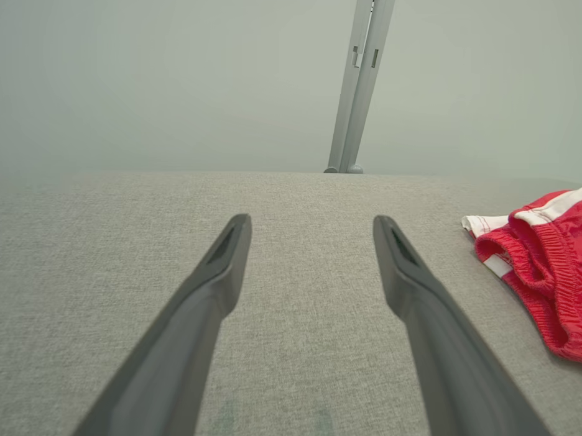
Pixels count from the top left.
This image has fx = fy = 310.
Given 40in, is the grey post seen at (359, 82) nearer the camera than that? yep
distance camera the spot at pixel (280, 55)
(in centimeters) 57.3
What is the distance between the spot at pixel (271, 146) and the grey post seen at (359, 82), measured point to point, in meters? 0.236
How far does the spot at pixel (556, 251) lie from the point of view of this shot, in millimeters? 222
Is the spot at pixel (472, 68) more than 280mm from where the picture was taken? yep
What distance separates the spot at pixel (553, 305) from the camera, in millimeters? 213
